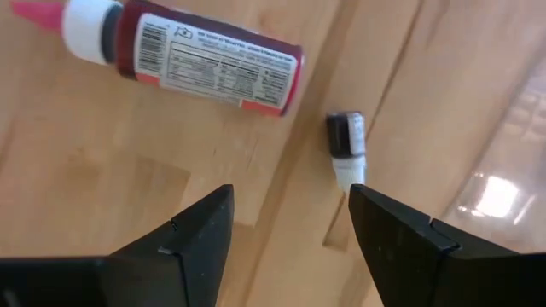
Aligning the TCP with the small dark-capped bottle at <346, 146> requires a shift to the right.
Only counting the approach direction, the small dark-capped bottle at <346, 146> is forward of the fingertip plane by 42 mm.
